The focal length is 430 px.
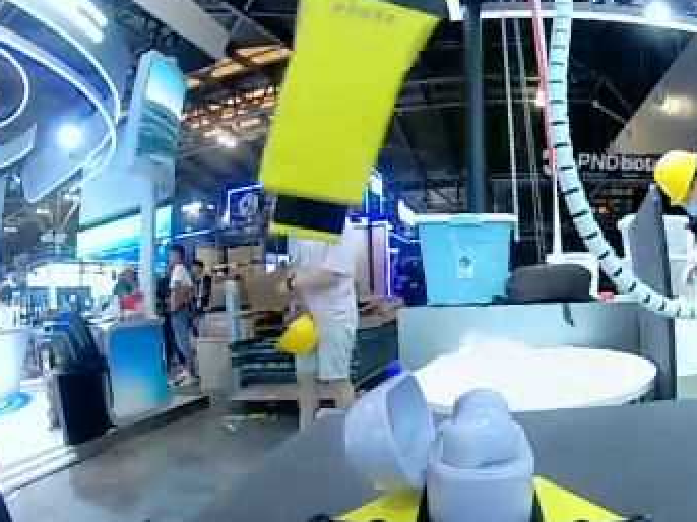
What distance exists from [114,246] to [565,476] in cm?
572.5

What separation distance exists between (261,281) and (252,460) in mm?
1516

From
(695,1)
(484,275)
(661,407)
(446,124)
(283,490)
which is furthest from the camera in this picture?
(446,124)

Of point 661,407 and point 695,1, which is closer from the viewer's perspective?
point 661,407

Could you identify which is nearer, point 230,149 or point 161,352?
point 161,352

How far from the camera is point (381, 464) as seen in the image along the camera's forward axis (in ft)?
0.272

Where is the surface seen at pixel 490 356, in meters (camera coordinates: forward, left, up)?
(1.192, -0.417, -0.282)

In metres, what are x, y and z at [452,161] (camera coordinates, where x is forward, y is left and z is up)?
(5.977, -1.434, 1.463)

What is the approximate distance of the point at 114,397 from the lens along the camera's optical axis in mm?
2567

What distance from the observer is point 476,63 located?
2651 mm

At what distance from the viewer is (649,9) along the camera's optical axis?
231.0cm

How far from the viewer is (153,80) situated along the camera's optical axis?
297.5 centimetres

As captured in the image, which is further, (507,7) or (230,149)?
(230,149)

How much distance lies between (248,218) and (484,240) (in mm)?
5079

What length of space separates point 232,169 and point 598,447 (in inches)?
257.29

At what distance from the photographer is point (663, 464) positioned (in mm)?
317

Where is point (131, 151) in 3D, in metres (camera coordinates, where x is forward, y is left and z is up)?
(2.897, 1.705, 0.853)

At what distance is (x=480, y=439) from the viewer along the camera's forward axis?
0.075 m

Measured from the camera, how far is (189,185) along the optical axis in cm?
652.2

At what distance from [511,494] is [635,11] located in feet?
12.047

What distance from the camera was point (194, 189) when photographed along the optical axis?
21.310ft

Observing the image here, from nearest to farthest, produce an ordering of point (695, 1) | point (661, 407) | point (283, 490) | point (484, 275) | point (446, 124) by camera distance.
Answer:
point (283, 490) → point (661, 407) → point (484, 275) → point (695, 1) → point (446, 124)

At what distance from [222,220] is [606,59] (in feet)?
18.603
